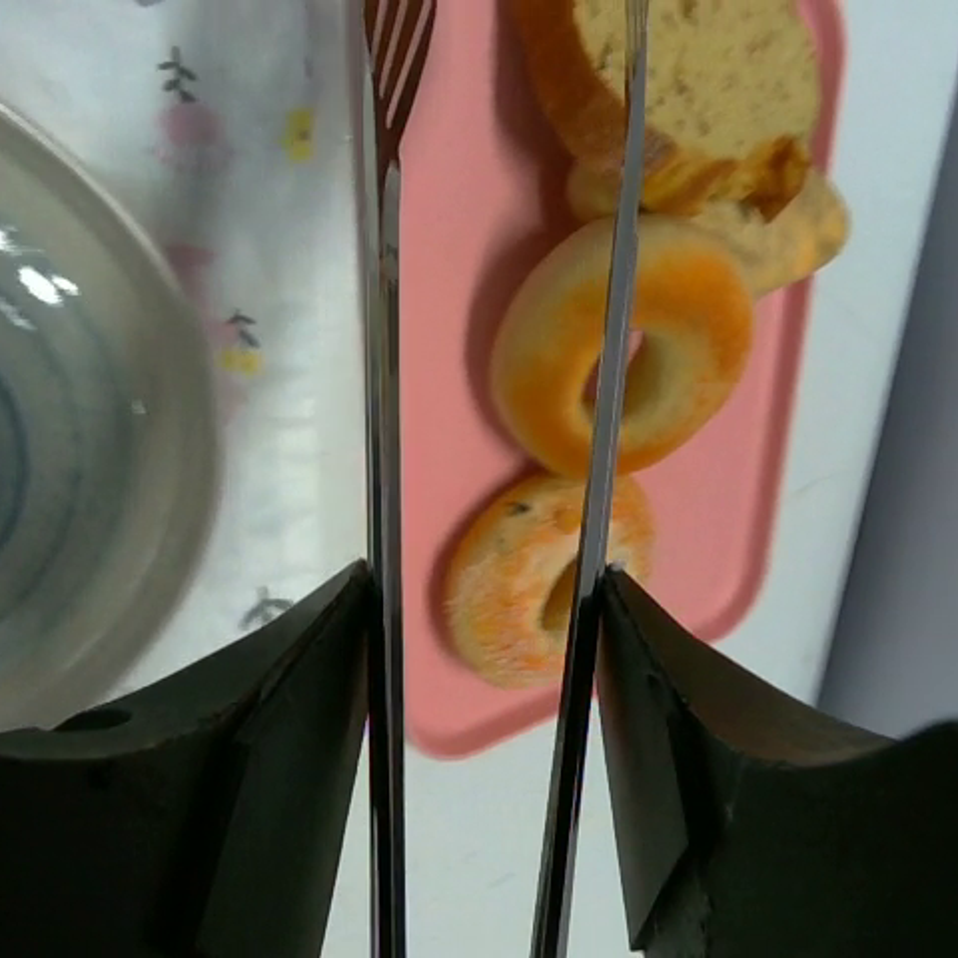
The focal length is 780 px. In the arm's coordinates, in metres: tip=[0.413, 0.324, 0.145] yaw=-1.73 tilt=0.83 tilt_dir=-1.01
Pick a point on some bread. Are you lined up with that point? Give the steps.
Bread: pixel (731, 78)
Spot straight below the gripper: (243, 429)
Gap right in the picture ≈ 0.150 m
Gap up in the picture ≈ 0.103 m
Picture right, in the arm's axes = (cos(yaw), sin(yaw)) = (cos(-1.73), sin(-1.73)) = (-0.159, -0.987)
Picture up, in the arm's axes = (-sin(yaw), cos(yaw)) = (0.987, -0.159)
Move = gap right × picture right + gap up × picture up = 0.150 × (-0.159, -0.987) + 0.103 × (0.987, -0.159) = (0.078, -0.164) m
New position = tip + move = (0.413, 0.324) + (0.078, -0.164) = (0.491, 0.160) m
Length of the move = √(0.078² + (-0.164)²) = 0.182 m
Lined up (within 0.02 m)? 0.182 ≥ 0.02, so no
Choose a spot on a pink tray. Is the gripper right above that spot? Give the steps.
Pink tray: pixel (483, 160)
Spot straight below the gripper: (243, 429)
Gap right in the picture ≈ 0.087 m
Gap up in the picture ≈ 0.078 m
Picture right, in the arm's axes = (cos(yaw), sin(yaw)) = (cos(-1.73), sin(-1.73)) = (-0.159, -0.987)
Picture up, in the arm's axes = (-sin(yaw), cos(yaw)) = (0.987, -0.159)
Move = gap right × picture right + gap up × picture up = 0.087 × (-0.159, -0.987) + 0.078 × (0.987, -0.159) = (0.063, -0.098) m
New position = tip + move = (0.413, 0.324) + (0.063, -0.098) = (0.476, 0.226) m
Length of the move = √(0.063² + (-0.098)²) = 0.117 m
Lined up (within 0.02 m)? 0.117 ≥ 0.02, so no
